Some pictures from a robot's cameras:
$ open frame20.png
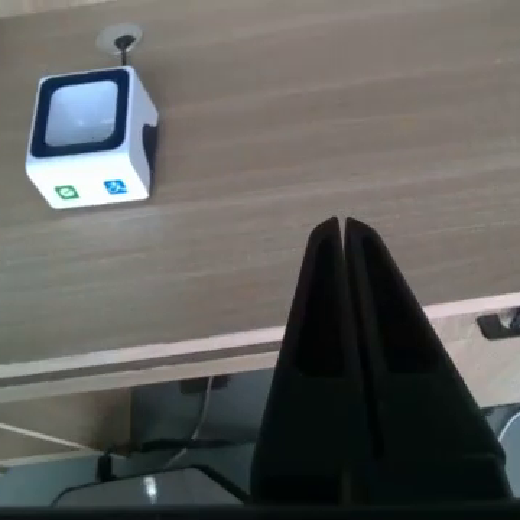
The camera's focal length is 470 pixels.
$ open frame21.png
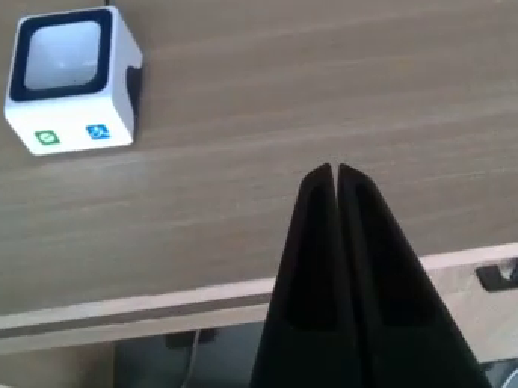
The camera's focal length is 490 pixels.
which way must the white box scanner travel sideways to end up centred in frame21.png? right
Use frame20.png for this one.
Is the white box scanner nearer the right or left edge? left
